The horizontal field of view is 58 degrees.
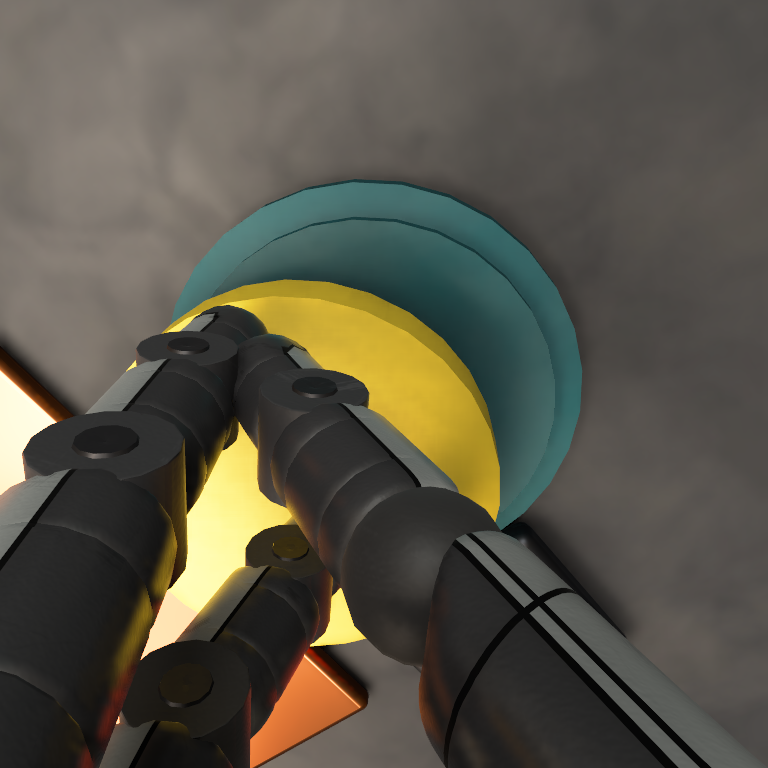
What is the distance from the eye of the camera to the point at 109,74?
17.0cm

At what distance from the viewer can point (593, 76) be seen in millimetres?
163

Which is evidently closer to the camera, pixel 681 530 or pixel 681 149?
pixel 681 149

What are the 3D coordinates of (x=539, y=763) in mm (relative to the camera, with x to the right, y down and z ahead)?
(11, 27, 50)

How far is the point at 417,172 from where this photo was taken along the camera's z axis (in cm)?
17.4

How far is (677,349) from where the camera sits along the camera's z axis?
188mm

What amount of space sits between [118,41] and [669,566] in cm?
21.2

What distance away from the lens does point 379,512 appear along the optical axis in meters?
0.075

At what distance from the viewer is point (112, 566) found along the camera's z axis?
64 mm

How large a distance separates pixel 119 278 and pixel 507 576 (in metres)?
0.159

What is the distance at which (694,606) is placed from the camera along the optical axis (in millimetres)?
221

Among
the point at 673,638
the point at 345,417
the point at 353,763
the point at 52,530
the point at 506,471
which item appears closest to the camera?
the point at 52,530

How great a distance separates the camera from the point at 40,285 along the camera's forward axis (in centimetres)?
19.3

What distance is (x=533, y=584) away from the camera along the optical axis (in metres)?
0.063

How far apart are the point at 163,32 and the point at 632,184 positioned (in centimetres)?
11.9

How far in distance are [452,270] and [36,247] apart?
113mm

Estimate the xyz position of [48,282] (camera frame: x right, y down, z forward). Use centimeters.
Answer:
(-9.3, -2.8, 19.3)

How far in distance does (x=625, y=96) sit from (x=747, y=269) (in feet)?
0.179

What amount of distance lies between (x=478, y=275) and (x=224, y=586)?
0.096 m

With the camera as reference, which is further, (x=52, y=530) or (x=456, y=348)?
(x=456, y=348)

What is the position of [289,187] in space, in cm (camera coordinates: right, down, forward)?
(-2.4, -5.0, 17.8)

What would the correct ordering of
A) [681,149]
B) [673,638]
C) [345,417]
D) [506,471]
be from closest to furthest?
[345,417] → [681,149] → [506,471] → [673,638]

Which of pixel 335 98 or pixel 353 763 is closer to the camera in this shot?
pixel 335 98
